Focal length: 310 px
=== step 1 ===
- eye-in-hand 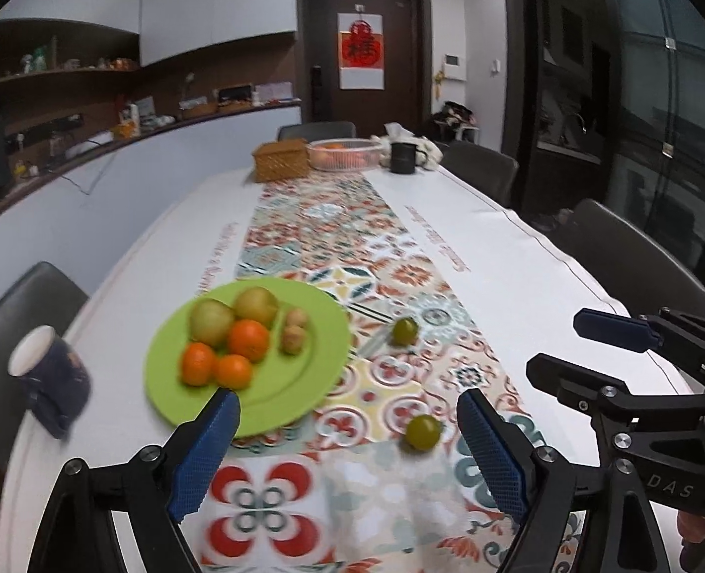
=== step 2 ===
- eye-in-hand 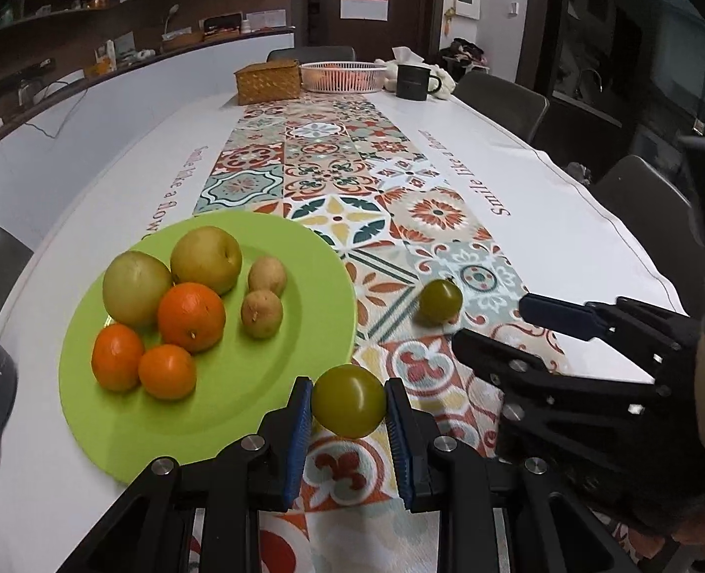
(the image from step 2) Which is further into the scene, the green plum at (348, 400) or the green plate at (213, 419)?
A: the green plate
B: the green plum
A
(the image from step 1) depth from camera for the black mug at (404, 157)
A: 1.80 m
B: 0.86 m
B
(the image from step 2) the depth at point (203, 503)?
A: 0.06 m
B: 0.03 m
A
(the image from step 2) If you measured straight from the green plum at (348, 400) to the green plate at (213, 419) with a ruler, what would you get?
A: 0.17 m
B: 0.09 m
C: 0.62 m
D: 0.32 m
B
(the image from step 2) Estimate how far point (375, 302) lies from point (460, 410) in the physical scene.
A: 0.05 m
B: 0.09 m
B
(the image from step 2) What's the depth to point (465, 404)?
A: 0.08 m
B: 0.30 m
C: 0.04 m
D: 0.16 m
D
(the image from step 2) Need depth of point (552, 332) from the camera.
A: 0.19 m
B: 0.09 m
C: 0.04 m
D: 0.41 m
A
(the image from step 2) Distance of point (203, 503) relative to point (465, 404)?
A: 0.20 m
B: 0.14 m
B
